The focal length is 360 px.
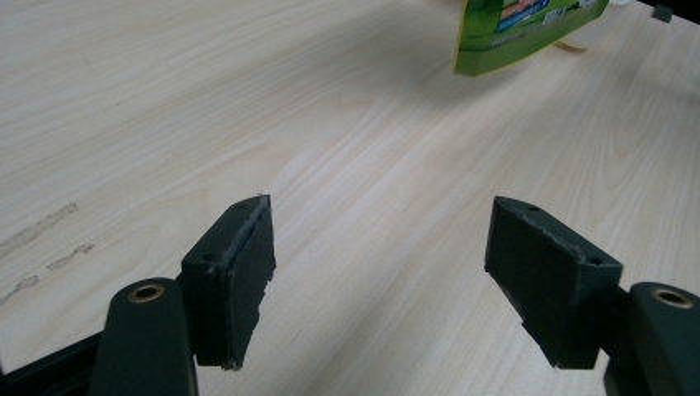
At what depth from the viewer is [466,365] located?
16.1 cm

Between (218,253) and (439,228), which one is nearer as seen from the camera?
(218,253)

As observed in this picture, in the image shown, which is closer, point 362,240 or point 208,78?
point 362,240

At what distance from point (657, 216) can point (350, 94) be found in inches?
8.80

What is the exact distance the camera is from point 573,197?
0.234 metres

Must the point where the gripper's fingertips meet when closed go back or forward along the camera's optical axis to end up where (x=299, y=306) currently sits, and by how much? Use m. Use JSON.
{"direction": "forward", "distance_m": 0.053}

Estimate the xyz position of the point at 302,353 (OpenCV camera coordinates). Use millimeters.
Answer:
(-20, 67, 154)

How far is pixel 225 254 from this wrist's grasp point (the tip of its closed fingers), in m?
0.055

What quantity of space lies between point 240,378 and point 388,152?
15.4cm

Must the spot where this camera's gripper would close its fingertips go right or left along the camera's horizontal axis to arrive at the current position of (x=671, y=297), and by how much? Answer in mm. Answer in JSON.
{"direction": "right", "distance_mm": 48}

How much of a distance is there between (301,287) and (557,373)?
0.411 ft

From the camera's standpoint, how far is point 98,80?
23.6cm

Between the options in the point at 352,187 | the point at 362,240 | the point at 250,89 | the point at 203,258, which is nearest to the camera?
the point at 203,258

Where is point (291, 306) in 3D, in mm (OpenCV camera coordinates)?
(-27, 50, 166)

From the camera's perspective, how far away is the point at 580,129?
281mm

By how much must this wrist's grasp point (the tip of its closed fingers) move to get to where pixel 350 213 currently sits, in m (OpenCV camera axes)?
(-0.009, 0.001, 0.088)

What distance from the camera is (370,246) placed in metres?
0.191

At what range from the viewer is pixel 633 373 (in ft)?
0.202

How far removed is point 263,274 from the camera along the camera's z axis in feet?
0.296

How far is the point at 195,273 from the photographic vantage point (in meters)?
0.067

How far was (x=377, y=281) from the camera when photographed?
0.179m

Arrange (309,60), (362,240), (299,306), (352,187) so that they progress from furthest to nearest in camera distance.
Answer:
(309,60)
(352,187)
(362,240)
(299,306)

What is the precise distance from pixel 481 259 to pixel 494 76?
0.612 feet

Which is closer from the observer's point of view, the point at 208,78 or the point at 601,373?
the point at 601,373

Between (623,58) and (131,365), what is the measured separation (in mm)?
472

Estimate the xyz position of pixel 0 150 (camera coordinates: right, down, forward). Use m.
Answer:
(-0.189, -0.026, 0.193)

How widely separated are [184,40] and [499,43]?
23.0cm
